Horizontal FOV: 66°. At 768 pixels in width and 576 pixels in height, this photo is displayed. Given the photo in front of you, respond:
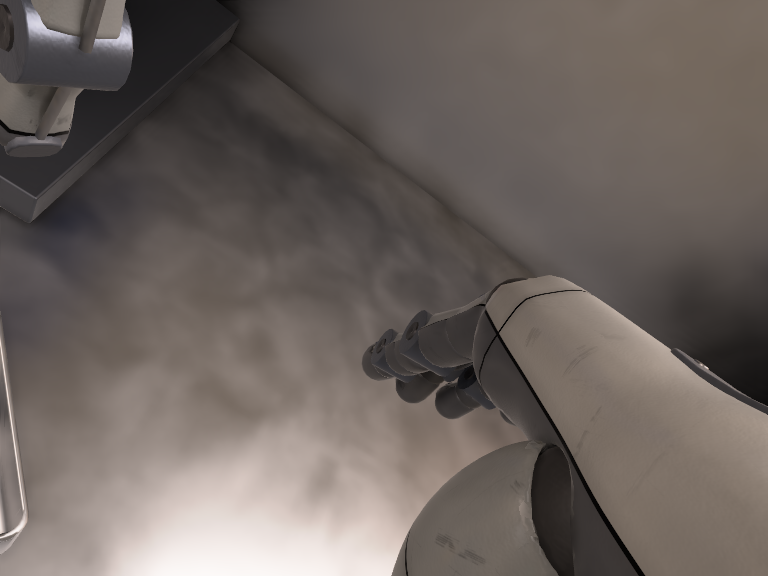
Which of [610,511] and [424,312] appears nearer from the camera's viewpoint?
[610,511]

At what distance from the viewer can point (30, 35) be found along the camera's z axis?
89mm

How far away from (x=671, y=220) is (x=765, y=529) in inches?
26.48

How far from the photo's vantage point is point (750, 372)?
0.794 meters

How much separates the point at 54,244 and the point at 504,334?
15.34 inches

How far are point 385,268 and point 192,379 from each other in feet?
0.803

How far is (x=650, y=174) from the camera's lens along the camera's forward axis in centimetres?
63.4

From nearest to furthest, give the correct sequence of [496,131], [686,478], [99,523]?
1. [686,478]
2. [99,523]
3. [496,131]

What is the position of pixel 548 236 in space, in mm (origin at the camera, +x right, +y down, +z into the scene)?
(202, -63, 721)

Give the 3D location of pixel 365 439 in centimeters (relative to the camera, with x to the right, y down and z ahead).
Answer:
(-1.5, 12.5, 48.4)

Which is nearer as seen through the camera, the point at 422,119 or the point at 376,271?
the point at 376,271

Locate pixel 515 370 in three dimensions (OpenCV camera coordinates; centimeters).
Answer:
(2.6, 1.6, 11.5)

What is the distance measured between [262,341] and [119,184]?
0.170m

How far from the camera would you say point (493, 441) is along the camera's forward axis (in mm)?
569

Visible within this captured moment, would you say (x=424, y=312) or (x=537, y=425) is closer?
(x=537, y=425)

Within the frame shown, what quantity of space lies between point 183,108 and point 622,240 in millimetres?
508

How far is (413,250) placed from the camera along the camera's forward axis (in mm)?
647

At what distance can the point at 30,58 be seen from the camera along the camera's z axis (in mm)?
91

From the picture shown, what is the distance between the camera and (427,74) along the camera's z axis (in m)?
0.617

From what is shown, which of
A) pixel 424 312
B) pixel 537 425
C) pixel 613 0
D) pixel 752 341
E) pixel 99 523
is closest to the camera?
pixel 537 425

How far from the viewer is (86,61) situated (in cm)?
9.7

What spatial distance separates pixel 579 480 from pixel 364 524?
391 millimetres

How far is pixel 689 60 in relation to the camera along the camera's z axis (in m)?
0.548
